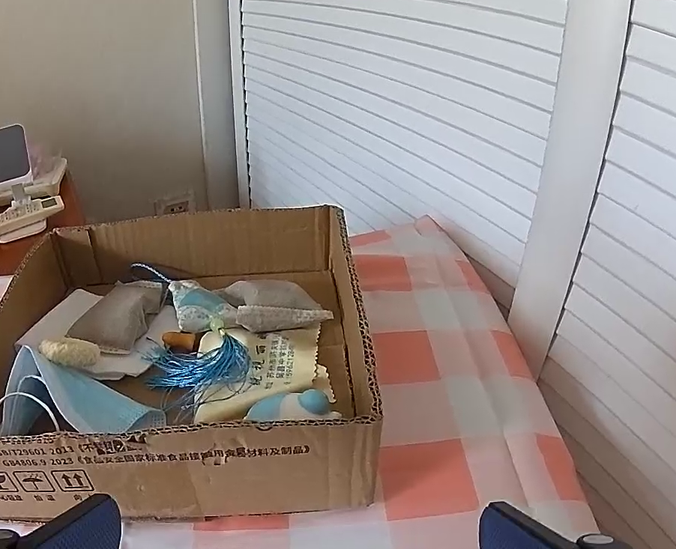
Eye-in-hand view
[request] How far away does the point at (464, 114) sit from the point where this was shot? In m, please. Return JSON.
[reply] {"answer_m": 0.520}
[request] Compute the norm of the vector from the point at (43, 91) to the point at (662, 476). In m, please. Return JSON.
[reply] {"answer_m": 1.043}
[request] What's the range from the camera to the point at (61, 427)? In m, please. Return JSON.
[reply] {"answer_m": 0.299}
[request] Find the distance between the point at (602, 496) and the camera. In m, please. Return JSON.
[reply] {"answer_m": 0.406}
[request] Does the point at (43, 91) lie farther from the camera than the point at (661, 497)? Return JSON.
[reply] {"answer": true}
[request] What is the depth value of the point at (403, 248)? In m, please. Return JSON.
[reply] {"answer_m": 0.548}
[request] Depth estimate for the point at (662, 476), please. In m, please. Return JSON.
[reply] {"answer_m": 0.346}
